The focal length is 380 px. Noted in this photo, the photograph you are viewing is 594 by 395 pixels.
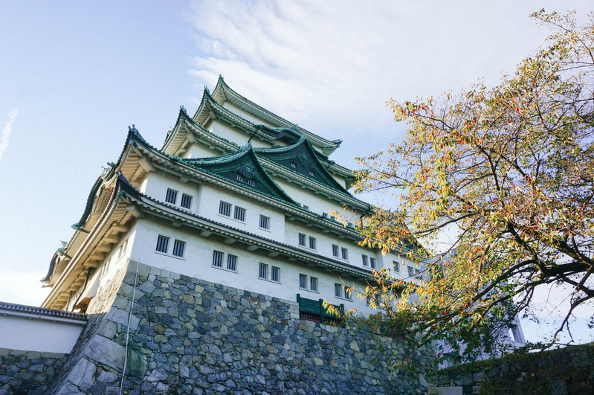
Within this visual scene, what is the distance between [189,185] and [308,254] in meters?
6.47

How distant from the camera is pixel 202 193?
57.1 feet

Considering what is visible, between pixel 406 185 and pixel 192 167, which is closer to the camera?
pixel 406 185

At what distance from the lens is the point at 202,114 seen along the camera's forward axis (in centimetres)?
2688

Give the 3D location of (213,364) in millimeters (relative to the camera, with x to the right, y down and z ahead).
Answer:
(-2967, 5933, 13508)

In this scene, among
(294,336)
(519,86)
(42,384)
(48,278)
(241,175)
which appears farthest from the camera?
(48,278)

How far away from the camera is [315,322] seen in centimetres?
1784

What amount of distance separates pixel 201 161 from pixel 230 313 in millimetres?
7841

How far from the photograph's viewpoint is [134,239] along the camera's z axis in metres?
14.5

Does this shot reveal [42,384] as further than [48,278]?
No

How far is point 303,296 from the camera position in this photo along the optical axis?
1814cm

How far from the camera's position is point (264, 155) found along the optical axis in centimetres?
2448

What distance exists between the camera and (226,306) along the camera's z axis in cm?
1525

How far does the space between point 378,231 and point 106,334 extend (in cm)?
907

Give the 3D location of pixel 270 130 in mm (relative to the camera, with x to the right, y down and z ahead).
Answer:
(-2017, -5044, 28578)

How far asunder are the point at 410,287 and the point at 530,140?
4.67 meters

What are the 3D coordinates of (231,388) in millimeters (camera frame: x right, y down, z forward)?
(-2291, 6689, 13273)

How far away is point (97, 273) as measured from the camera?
696 inches

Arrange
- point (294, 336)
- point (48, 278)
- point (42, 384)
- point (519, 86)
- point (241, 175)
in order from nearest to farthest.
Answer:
point (519, 86) < point (42, 384) < point (294, 336) < point (241, 175) < point (48, 278)

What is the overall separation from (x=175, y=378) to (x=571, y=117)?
1365cm

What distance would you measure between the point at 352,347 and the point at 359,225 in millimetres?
9070

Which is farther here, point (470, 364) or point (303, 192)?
point (303, 192)

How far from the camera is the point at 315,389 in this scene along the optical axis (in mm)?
15445
